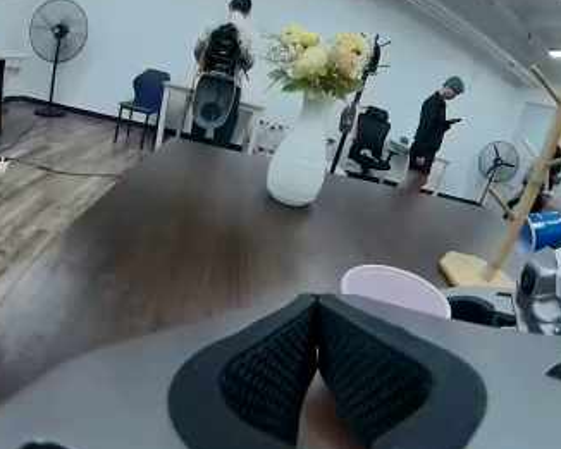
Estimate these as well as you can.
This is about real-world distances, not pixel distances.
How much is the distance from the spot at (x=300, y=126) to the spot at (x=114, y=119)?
334 cm
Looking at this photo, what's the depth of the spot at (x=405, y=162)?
343 cm
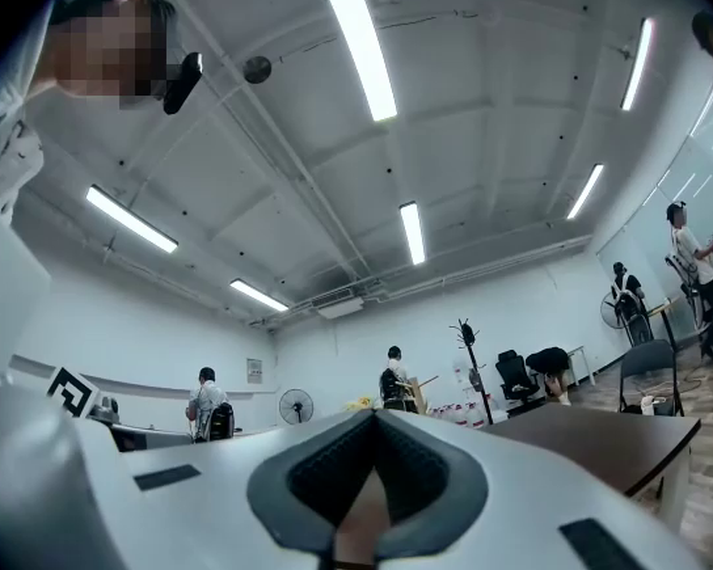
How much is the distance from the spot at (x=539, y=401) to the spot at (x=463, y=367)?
143 cm
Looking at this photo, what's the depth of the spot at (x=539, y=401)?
202 cm
